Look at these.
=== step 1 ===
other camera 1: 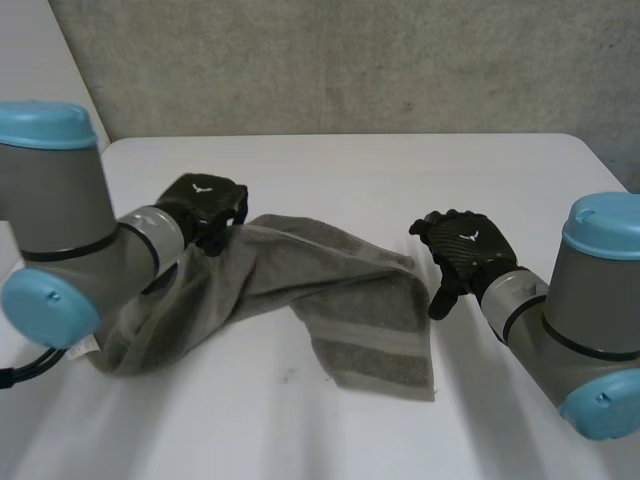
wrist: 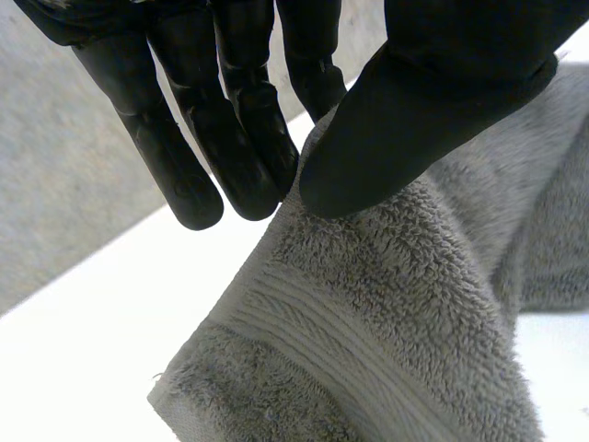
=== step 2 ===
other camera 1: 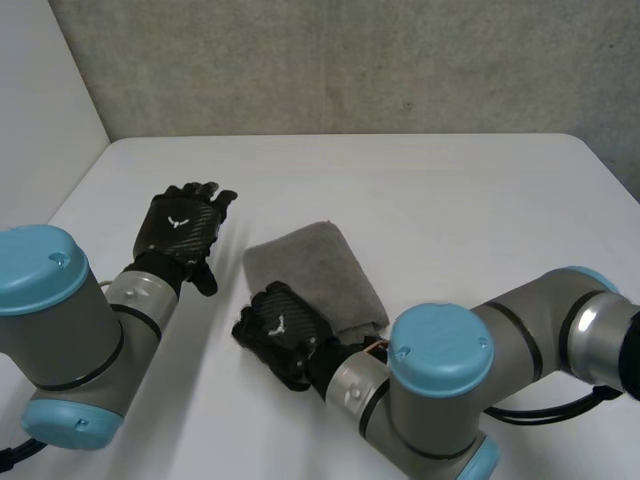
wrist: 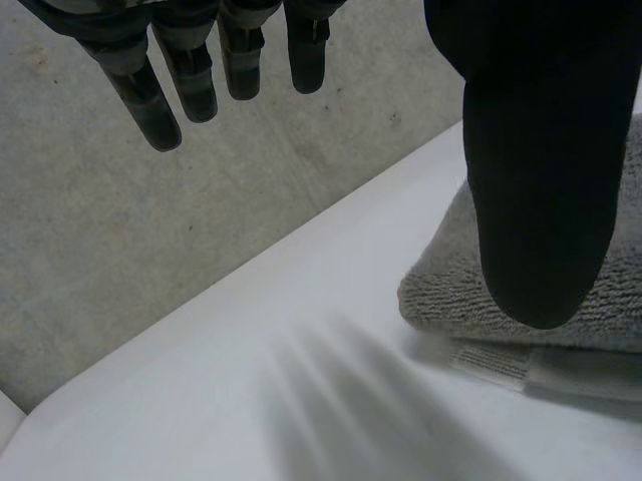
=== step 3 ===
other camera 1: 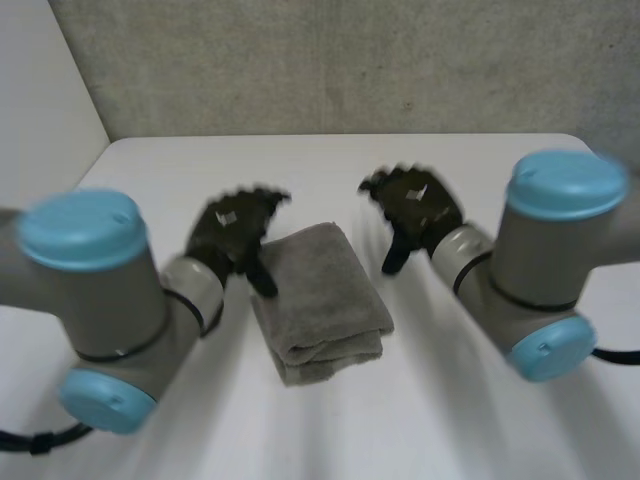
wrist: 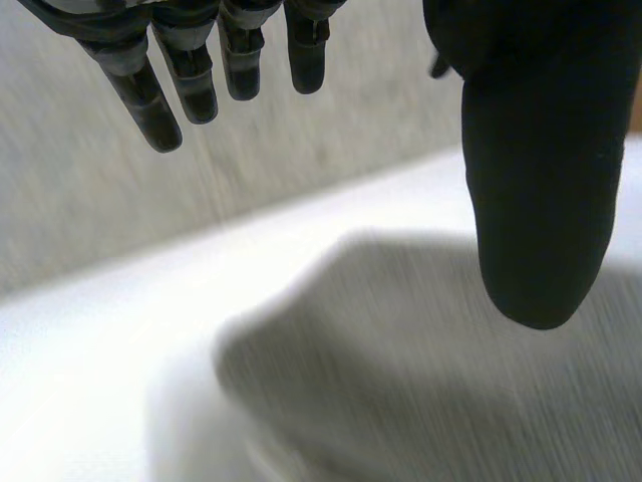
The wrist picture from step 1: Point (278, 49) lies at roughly 68 cm from the camera.
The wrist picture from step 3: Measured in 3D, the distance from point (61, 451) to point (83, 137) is 45 cm.
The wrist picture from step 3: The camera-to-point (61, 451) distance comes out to 26 cm.
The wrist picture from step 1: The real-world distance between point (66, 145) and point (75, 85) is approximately 9 cm.
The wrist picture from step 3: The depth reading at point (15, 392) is 35 cm.
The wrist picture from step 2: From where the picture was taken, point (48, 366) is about 60 cm away.
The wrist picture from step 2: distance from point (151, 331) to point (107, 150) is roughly 29 cm
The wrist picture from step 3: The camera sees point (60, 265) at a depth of 59 cm.
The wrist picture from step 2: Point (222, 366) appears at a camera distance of 41 cm.
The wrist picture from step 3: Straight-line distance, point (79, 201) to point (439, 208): 54 cm.
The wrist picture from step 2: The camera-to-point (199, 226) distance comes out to 65 cm.
